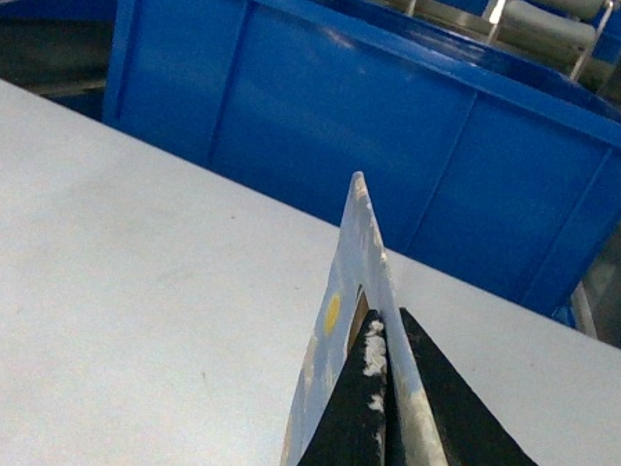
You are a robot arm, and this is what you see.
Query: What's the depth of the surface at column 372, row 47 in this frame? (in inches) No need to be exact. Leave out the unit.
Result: 16
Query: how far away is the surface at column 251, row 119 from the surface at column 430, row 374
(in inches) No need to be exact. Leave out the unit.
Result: 16
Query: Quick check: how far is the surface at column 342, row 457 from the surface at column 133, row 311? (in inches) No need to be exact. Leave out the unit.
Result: 10
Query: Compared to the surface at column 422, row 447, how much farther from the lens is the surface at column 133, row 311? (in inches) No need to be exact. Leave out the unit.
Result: 9
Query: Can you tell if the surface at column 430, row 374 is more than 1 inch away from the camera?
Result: yep
